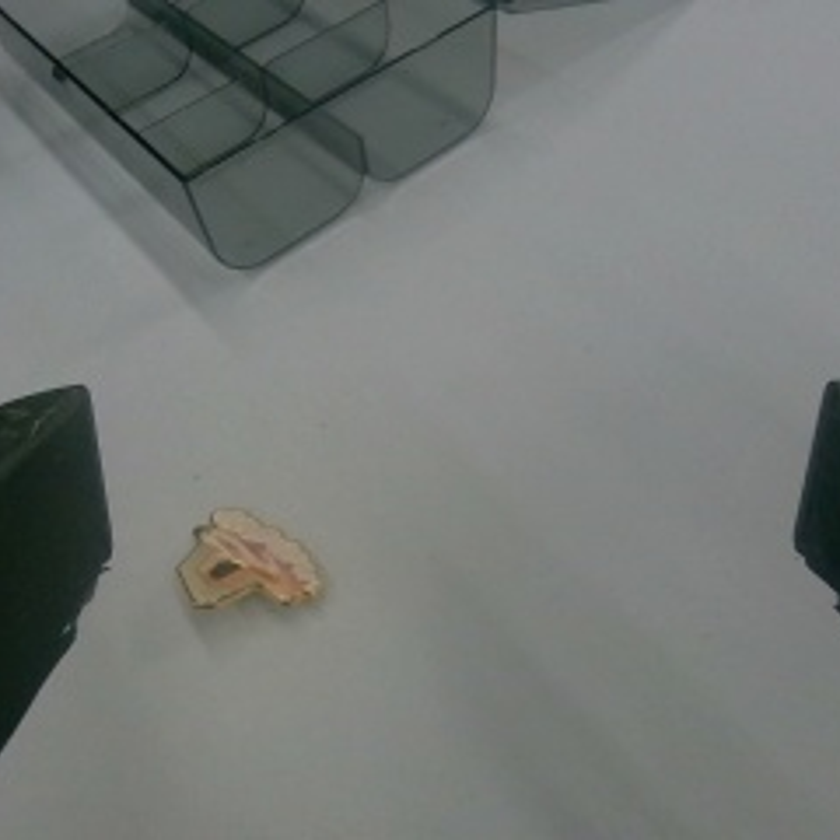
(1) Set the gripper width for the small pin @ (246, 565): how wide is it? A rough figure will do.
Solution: 3 cm
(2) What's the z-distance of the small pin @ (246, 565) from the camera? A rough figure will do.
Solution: 19 cm
